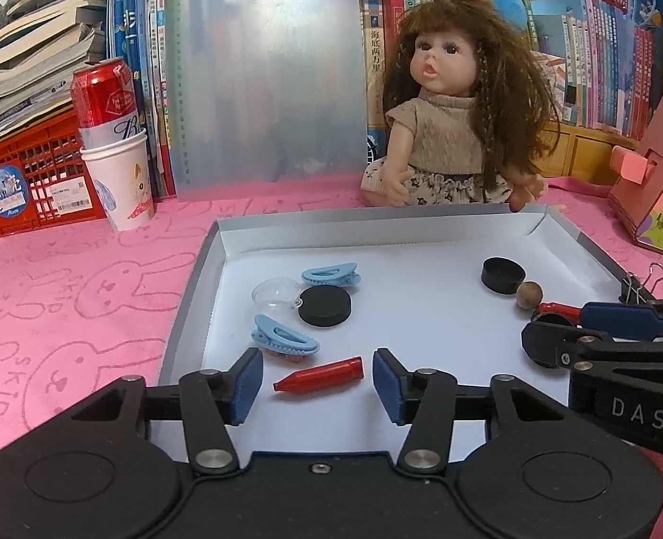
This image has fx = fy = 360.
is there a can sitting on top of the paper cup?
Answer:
Yes, a can is resting on the paper cup.
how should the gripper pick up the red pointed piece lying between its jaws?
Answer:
Grip gently across its middle.
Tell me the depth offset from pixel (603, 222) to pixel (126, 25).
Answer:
-2.6 inches
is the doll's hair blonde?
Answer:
No, the doll's hair is brown.
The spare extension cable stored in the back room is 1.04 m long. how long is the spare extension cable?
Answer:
The spare extension cable is 1.04 m long.
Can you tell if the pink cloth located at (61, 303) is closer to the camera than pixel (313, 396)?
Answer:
nope
